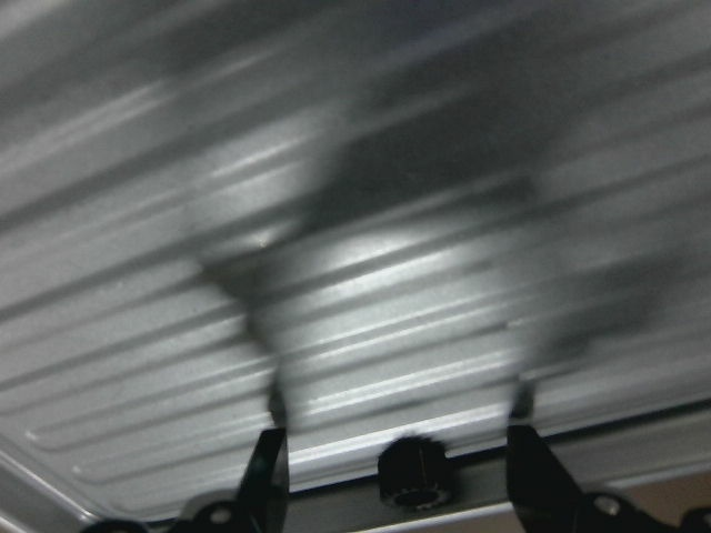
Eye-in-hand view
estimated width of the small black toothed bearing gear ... 2.2 centimeters
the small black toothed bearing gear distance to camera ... 15.1 centimeters
